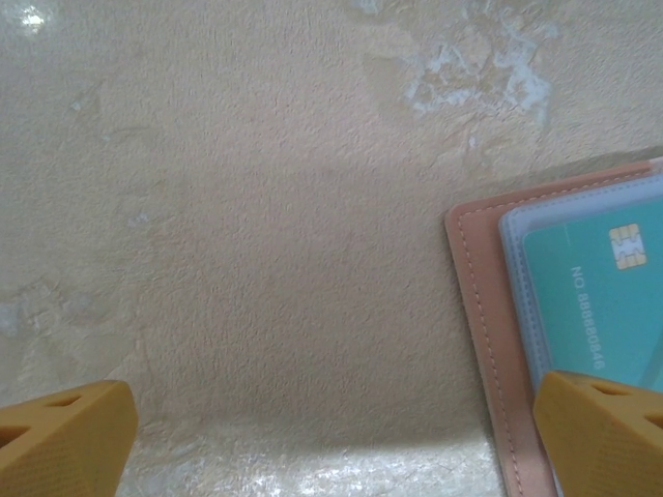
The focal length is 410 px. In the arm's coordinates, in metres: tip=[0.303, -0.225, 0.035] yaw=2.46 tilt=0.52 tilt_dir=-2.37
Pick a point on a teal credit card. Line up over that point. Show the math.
Teal credit card: at (591, 300)
Where the gripper would land: (326, 372)
Error right in the picture: about 0.069 m
Error up in the picture: about 0.021 m
Picture right, in the arm's axes = (cos(yaw), sin(yaw)) = (cos(2.46), sin(2.46)) = (-0.777, 0.630)
Picture up, in the arm's axes = (-sin(yaw), cos(yaw)) = (-0.630, -0.777)
Move = error right * picture right + error up * picture up = 0.069 * (-0.777, 0.630) + 0.021 * (-0.630, -0.777) = (-0.067, 0.027) m
New position = tip + move = (0.303, -0.225) + (-0.067, 0.027) = (0.236, -0.198) m
Distance to move = sqrt((-0.067)^2 + 0.027^2) = 0.072 m
Lined up already (within 0.02 m)? 0.072 >= 0.02, so no
